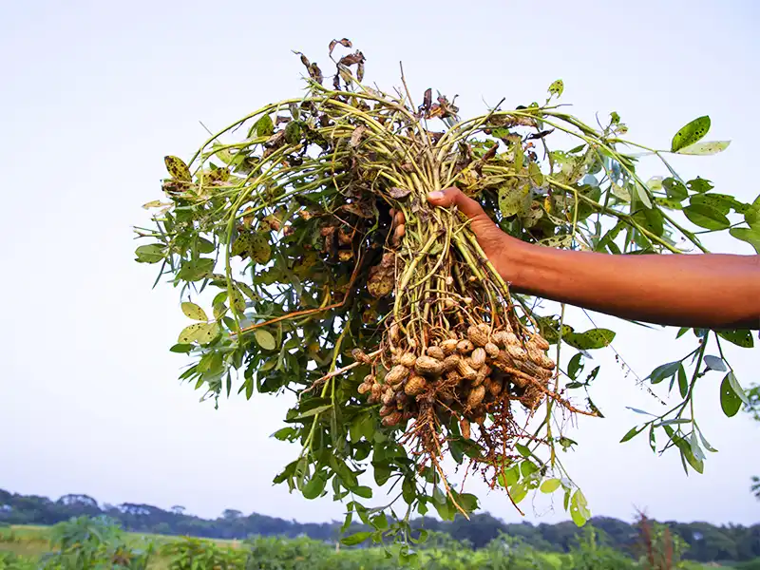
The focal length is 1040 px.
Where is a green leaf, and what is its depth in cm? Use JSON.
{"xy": [706, 148], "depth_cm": 103.9}
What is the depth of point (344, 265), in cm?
109.5
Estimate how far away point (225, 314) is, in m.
1.046
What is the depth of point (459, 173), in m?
1.035
